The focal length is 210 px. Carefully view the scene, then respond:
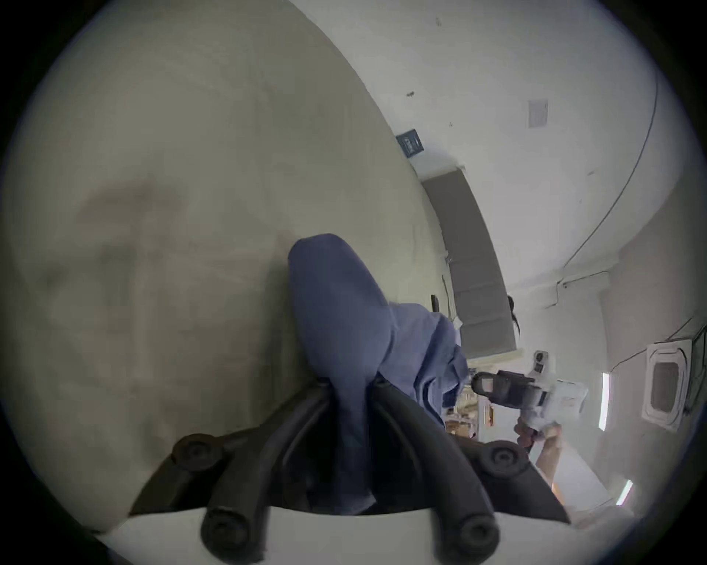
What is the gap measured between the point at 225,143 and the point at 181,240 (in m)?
0.063

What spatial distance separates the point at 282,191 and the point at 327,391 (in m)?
0.119

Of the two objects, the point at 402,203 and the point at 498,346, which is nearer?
the point at 402,203

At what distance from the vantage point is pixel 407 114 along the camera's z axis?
85.3cm

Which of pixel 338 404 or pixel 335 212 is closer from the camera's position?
pixel 338 404

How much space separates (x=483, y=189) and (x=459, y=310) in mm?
1131

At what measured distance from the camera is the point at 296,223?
0.427 ft

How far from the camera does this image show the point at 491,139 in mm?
933

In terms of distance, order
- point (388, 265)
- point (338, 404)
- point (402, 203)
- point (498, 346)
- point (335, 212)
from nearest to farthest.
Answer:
1. point (338, 404)
2. point (335, 212)
3. point (388, 265)
4. point (402, 203)
5. point (498, 346)

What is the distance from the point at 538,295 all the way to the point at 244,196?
4.557m

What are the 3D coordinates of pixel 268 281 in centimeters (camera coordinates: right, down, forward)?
(-4.4, -0.1, 10.3)

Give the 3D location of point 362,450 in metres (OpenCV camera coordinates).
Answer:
(0.004, 0.075, 0.074)

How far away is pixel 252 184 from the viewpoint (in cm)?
10.0

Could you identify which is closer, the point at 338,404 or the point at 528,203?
the point at 338,404

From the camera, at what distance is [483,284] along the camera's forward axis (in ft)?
2.967

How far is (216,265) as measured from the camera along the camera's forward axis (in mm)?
78

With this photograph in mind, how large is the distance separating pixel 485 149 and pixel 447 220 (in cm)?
63.4

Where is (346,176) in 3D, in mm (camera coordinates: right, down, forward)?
(-8, -121, 214)

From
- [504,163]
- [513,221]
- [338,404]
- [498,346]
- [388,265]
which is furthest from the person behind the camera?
[513,221]

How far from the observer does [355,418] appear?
0.081 m

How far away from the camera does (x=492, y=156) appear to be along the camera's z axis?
106.3 centimetres

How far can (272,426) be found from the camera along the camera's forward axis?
5.9 cm

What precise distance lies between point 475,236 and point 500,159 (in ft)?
2.443
